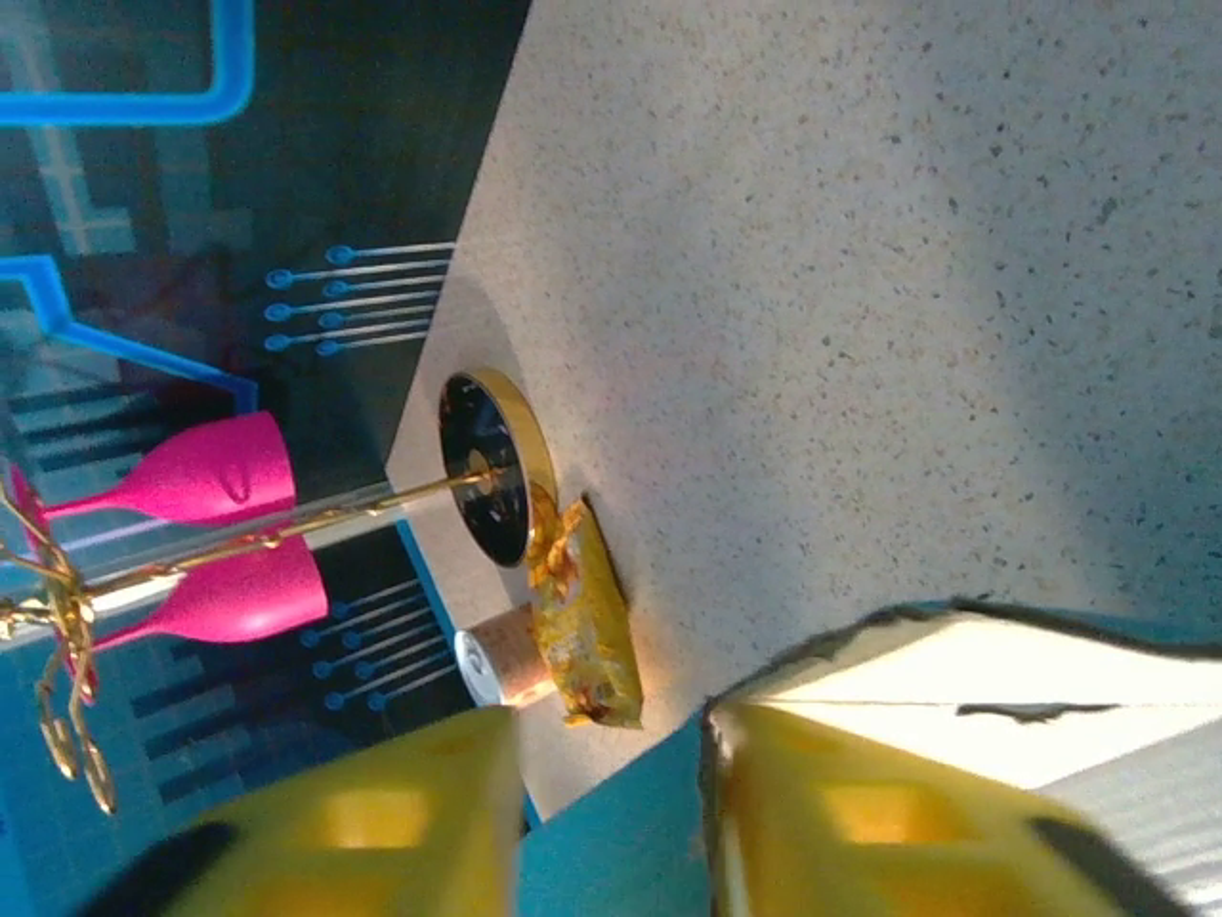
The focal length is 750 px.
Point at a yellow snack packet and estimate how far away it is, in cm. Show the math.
Position in the image: (583, 635)
Endpoints: (562, 515), (599, 723)
Size in the image = sqrt((599 - 562)**2 + (723 - 515)**2) = 211 px
True size ~ 14.0 cm
Distance from the camera = focal length * true size / size in the image = 750 * 14.0 / 211 = 49.8 cm
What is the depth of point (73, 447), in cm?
55.6
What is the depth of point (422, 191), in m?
0.488
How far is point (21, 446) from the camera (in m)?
0.527
